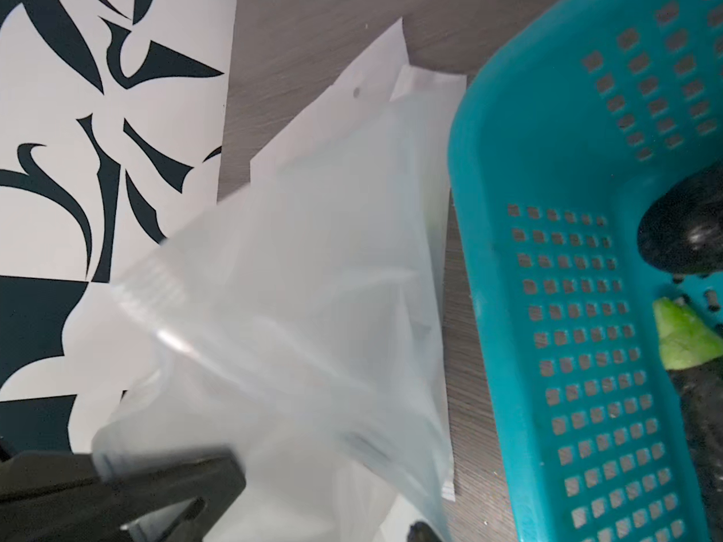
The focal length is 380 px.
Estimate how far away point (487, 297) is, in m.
0.151
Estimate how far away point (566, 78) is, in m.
0.148
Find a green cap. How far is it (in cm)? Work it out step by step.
Location: (692, 344)
Edge pixels: (681, 305), (700, 364)
Size in the image = sqrt((700 - 681)^2 + (364 - 305)^2) = 62 px
Physical size: about 2.6 cm
Depth = focal length * physical size / size in the image = 380 * 2.6 / 62 = 15.9 cm
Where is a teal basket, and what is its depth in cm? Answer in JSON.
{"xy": [665, 67], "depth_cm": 14.4}
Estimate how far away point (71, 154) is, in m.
0.511
